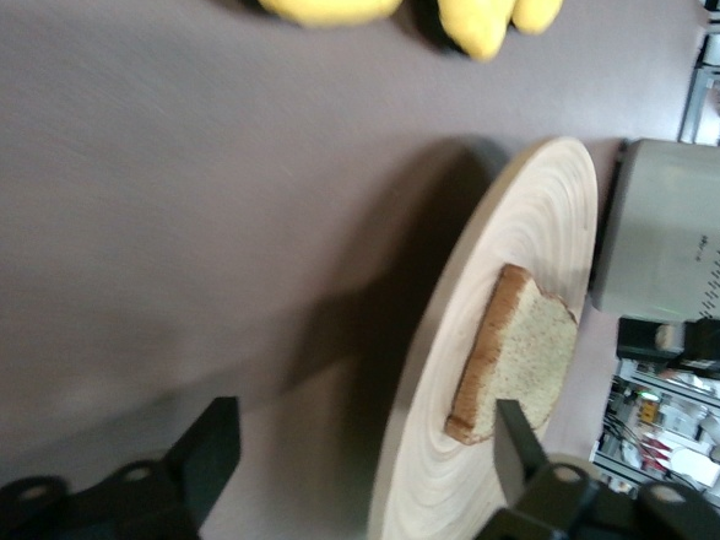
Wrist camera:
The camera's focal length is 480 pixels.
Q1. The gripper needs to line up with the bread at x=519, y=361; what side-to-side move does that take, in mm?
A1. right: 79 mm

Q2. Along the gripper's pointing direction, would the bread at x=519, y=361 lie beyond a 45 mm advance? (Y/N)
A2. Y

